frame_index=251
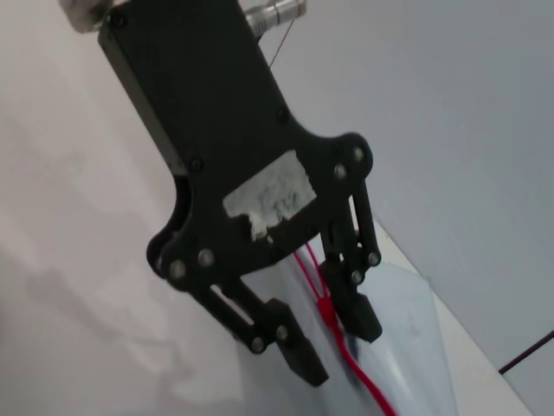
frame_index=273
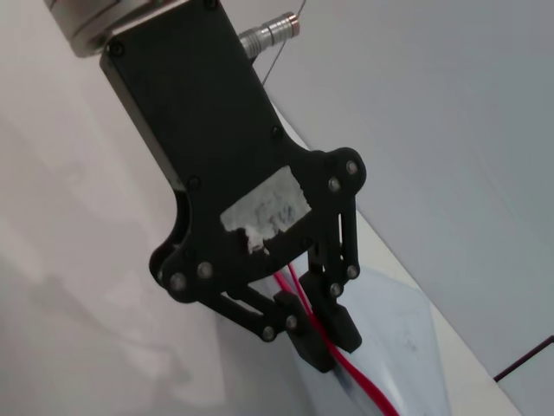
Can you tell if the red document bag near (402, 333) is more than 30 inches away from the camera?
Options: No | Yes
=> No
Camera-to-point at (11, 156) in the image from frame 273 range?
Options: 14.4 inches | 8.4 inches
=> 14.4 inches
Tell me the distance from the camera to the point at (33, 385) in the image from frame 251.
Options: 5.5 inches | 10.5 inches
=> 10.5 inches
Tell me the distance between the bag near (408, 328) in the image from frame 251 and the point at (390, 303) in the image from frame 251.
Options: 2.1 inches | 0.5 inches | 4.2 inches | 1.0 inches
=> 1.0 inches
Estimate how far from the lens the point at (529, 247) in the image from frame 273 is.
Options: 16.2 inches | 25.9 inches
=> 16.2 inches
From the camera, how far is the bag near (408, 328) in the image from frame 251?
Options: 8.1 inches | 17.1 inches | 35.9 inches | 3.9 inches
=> 17.1 inches
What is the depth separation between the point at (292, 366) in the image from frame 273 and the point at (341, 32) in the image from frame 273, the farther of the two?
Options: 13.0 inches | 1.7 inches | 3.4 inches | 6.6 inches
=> 6.6 inches
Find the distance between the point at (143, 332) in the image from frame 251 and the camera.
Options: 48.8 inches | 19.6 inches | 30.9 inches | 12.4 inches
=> 12.4 inches
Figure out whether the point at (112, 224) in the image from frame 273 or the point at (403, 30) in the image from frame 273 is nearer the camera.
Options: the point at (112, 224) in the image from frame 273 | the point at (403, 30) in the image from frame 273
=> the point at (112, 224) in the image from frame 273
